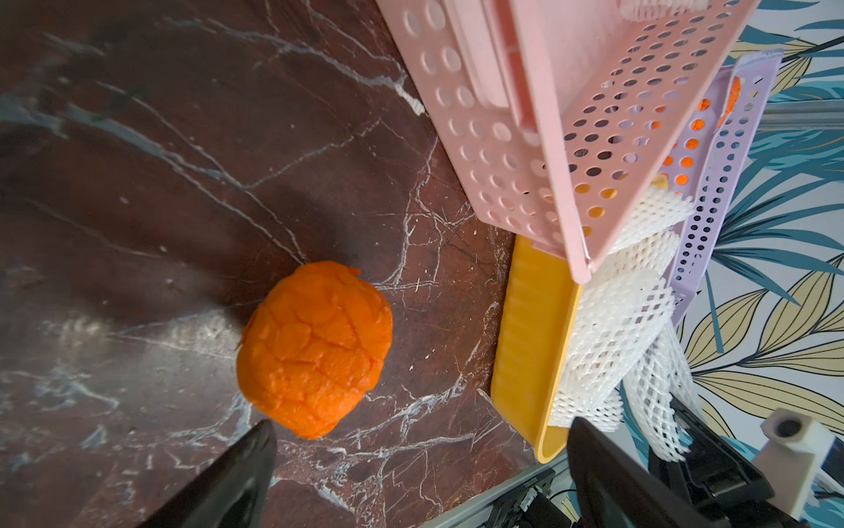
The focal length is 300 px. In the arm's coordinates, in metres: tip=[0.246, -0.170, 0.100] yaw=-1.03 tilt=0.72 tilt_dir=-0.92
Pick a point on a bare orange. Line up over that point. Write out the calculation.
Bare orange: at (315, 348)
Where the gripper would land: (375, 381)
Gap right in the picture ≈ -0.018 m
Gap up in the picture ≈ 0.019 m
Picture right, in the arm's axes = (cos(yaw), sin(yaw)) = (cos(-1.03), sin(-1.03)) = (0.515, -0.857)
Picture up, in the arm's axes = (-sin(yaw), cos(yaw)) = (0.857, 0.515)
Move = gap right × picture right + gap up × picture up = -0.018 × (0.515, -0.857) + 0.019 × (0.857, 0.515) = (0.007, 0.025) m
Goal = tip + move = (0.246, -0.170) + (0.007, 0.025) = (0.253, -0.145) m
Distance to move = √(0.007² + 0.025²) = 0.026 m
Already lined up (within 0.02 m)? 0.026 ≥ 0.02, so no
